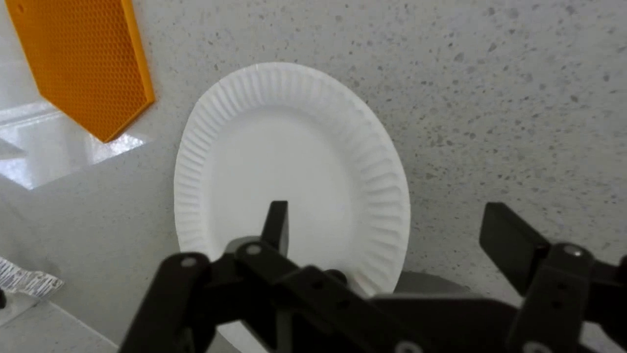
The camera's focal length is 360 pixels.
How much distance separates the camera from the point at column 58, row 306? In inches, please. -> 25.9 inches.
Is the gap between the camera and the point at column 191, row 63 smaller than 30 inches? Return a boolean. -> True
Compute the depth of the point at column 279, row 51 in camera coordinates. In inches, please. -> 10.2 inches.
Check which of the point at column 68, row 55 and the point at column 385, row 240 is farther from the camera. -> The point at column 68, row 55.
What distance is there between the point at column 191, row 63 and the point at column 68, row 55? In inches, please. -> 6.0 inches.
